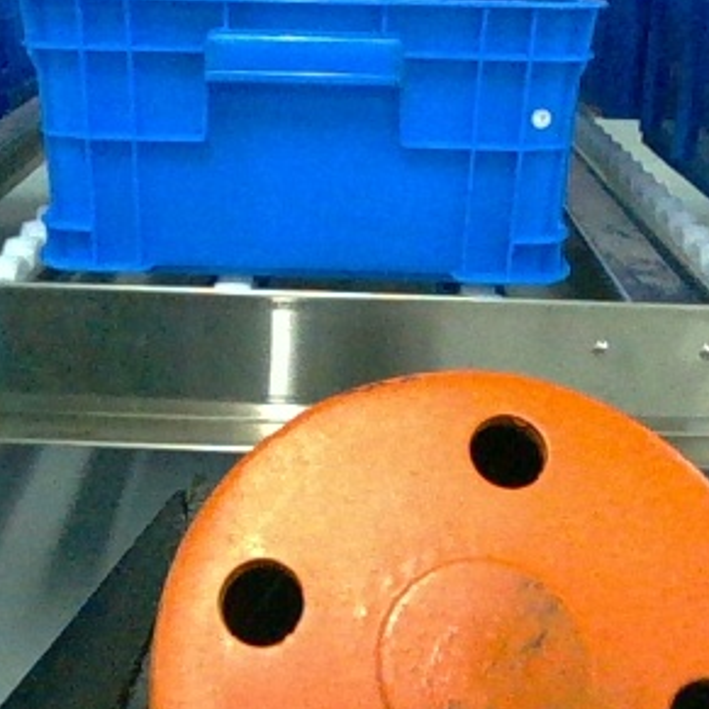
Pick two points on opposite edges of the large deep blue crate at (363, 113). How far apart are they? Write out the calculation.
Physical span ~ 29.3 cm
Endpoints: (44, 104), (572, 120)
Span in the image = sqrt((572 - 44)**2 + (120 - 104)**2) = 528 px
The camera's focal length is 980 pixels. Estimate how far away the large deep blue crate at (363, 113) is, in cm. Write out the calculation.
Distance from the camera = focal length * physical span / span in the image = 980 * 29.3 / 528 = 54.4 cm
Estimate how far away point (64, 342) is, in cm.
53.5
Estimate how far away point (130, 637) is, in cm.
7.1
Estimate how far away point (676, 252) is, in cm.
71.1
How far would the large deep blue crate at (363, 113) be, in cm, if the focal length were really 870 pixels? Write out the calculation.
Distance from the camera = focal length * physical span / span in the image = 870 * 29.3 / 528 = 48.3 cm
